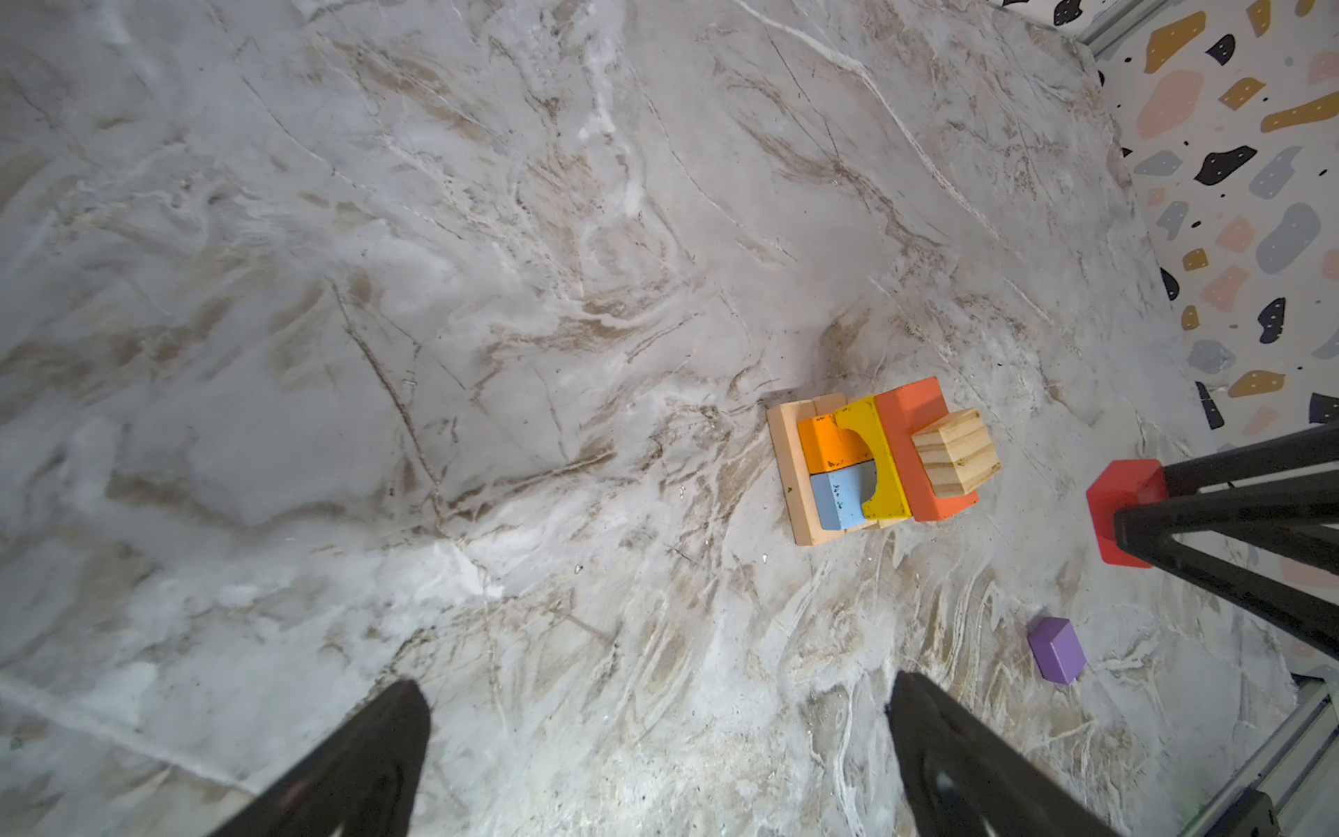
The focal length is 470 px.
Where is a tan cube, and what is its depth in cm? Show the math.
Position in the image: (955, 448)
Edges: (925, 469), (990, 440)
Size in pixels = sqrt((990 - 925)^2 + (469 - 440)^2) = 71 px
Actual size: about 3.4 cm
Distance from the camera = focal length * actual size / size in pixels = 470 * 3.4 / 71 = 22.5 cm
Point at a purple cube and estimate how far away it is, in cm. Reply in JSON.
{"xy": [1053, 640], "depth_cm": 32.0}
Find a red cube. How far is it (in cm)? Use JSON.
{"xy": [1132, 483], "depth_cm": 17.9}
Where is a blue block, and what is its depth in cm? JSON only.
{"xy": [844, 486], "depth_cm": 25.1}
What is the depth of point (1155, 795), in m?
0.36
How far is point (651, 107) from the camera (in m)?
0.29
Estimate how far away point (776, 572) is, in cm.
26.2
